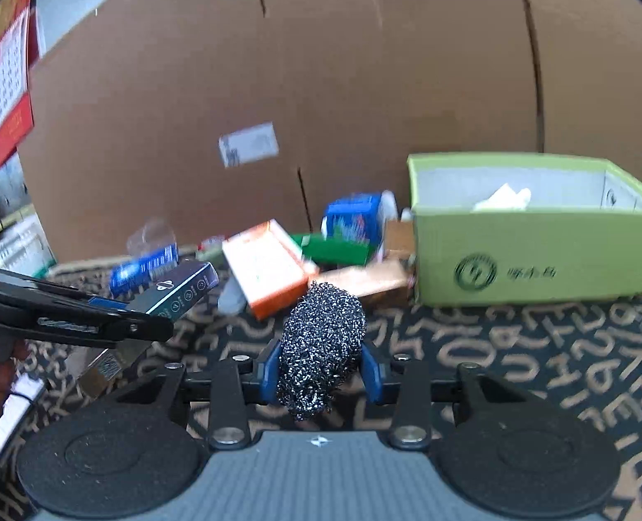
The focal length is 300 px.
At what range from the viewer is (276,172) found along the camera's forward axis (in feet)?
1.323

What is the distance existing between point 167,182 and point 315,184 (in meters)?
0.234

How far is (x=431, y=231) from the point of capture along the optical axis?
0.215m

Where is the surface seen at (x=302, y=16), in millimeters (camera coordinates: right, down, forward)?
(-22, -300, 289)

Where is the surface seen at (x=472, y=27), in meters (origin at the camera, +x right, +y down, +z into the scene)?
(0.189, -0.293, 0.265)

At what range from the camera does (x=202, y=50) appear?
31.9 centimetres

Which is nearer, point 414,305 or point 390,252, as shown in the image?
point 414,305

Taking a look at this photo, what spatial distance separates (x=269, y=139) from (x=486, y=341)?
0.341m

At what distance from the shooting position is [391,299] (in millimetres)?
258

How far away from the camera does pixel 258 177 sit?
0.409 m

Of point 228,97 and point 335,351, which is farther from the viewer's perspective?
point 228,97

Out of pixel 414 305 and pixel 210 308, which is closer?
pixel 414 305

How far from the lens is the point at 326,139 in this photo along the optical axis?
1.223 ft

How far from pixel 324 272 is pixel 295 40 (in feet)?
0.934

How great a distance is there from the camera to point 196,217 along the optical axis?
45.3cm

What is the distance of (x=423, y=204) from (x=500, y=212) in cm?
17.2

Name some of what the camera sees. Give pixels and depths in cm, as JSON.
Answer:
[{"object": "patterned cloth", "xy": [530, 363], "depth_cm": 17.2}, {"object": "steel wool scrubber", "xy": [321, 347], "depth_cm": 12.5}]

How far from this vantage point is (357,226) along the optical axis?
12.72 inches
